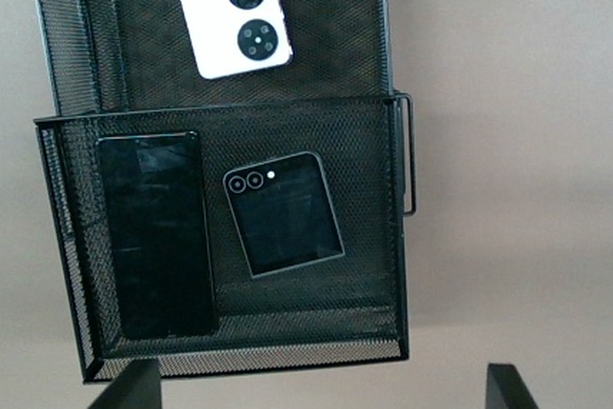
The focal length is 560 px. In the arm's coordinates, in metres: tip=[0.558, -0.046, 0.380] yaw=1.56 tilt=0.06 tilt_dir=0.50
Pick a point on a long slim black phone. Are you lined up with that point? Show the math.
Long slim black phone: pixel (150, 172)
Where the gripper would land: (338, 171)
Error right in the picture ≈ -0.133 m
Error up in the picture ≈ 0.024 m
Picture right, in the arm's axes = (cos(yaw), sin(yaw)) = (cos(1.56), sin(1.56)) = (0.011, 1.000)
Picture up, in the arm's axes = (-sin(yaw), cos(yaw)) = (-1.000, 0.011)
Move = error right × picture right + error up × picture up = -0.133 × (0.011, 1.000) + 0.024 × (-1.000, 0.011) = (-0.025, -0.133) m
Target = tip + move = (0.558, -0.046) + (-0.025, -0.133) = (0.533, -0.179) m
Length of the move = √((-0.025)² + (-0.133)²) = 0.135 m
Lined up (within 0.02 m)? 0.135 ≥ 0.02, so no
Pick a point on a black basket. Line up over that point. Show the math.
Black basket: pixel (330, 312)
Where the gripper would land: (338, 171)
Error right in the picture ≈ -0.009 m
Error up in the picture ≈ -0.120 m
Picture right, in the arm's axes = (cos(yaw), sin(yaw)) = (cos(1.56), sin(1.56)) = (0.011, 1.000)
Picture up, in the arm's axes = (-sin(yaw), cos(yaw)) = (-1.000, 0.011)
Move = error right × picture right + error up × picture up = -0.009 × (0.011, 1.000) + (-0.120) × (-1.000, 0.011) = (0.120, -0.010) m
Target = tip + move = (0.558, -0.046) + (0.120, -0.010) = (0.678, -0.056) m
Length of the move = √(0.120² + (-0.010)²) = 0.120 m
Lined up before the move (within 0.02 m)? 0.120 ≥ 0.02, so no
